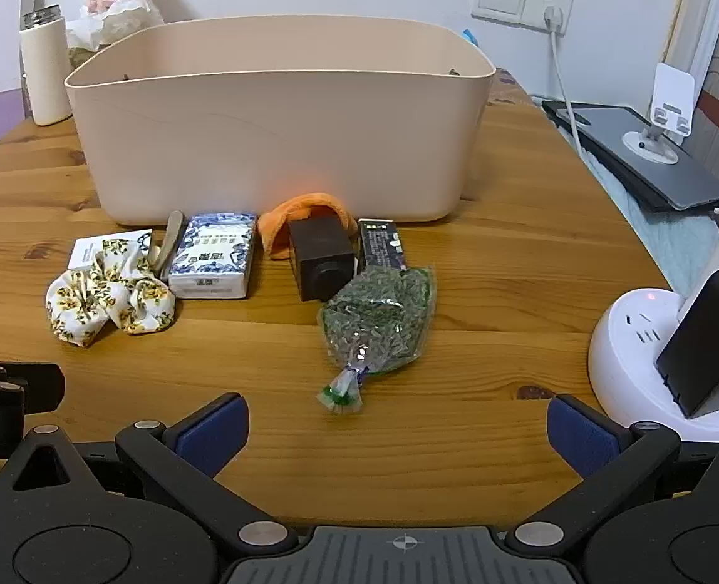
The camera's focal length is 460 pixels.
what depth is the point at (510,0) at It's 0.646m away.
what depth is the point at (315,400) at It's 0.230m away.
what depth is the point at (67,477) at It's 0.067m away.
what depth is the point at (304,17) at It's 0.395m away.
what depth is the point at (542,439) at It's 0.216m away.
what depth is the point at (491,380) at It's 0.244m away.
